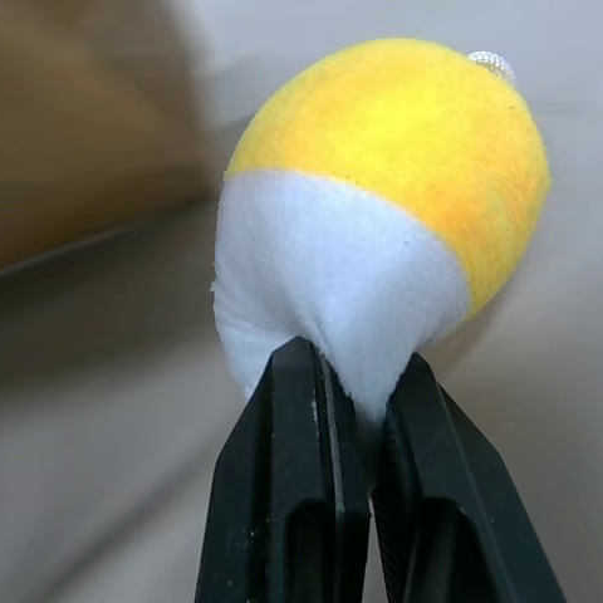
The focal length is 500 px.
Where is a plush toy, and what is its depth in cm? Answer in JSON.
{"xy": [388, 176], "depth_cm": 7.2}
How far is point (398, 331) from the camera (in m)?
0.07
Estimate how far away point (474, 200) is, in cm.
7.7
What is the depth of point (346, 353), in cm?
6.8
